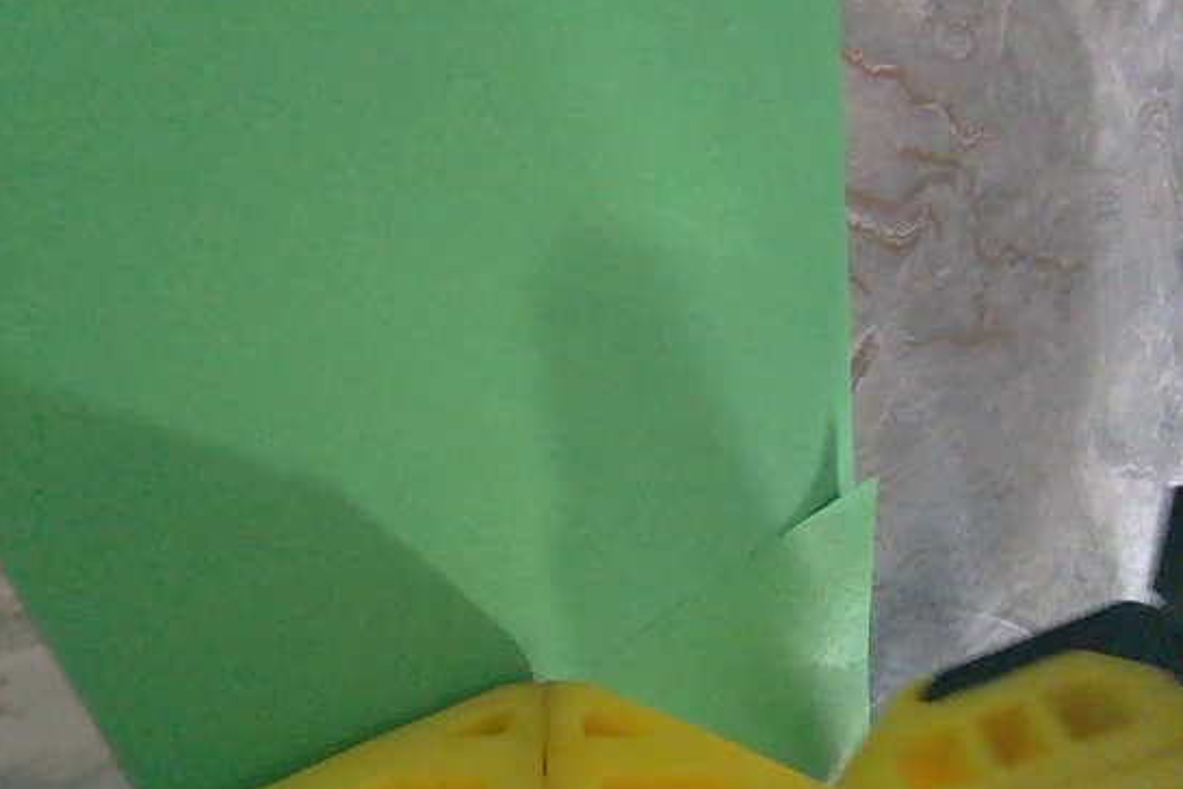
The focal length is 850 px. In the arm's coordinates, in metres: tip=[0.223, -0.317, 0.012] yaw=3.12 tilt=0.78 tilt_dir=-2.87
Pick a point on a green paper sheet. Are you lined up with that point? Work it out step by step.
Green paper sheet: pixel (339, 272)
Spot straight below the gripper: (530, 728)
Offset right in the picture ≈ -0.021 m
Offset up in the picture ≈ 0.051 m
Picture right, in the arm's axes = (cos(yaw), sin(yaw)) = (cos(3.12), sin(3.12)) = (-1.000, 0.022)
Picture up, in the arm's axes = (-sin(yaw), cos(yaw)) = (-0.022, -1.000)
Move = offset right * picture right + offset up * picture up = -0.021 * (-1.000, 0.022) + 0.051 * (-0.022, -1.000) = (0.020, -0.051) m
Goal = tip + move = (0.223, -0.317) + (0.020, -0.051) = (0.243, -0.368) m
Distance to move = sqrt(0.020^2 + (-0.051)^2) = 0.055 m
Lined up (within 0.02 m)? 0.055 >= 0.02, so no
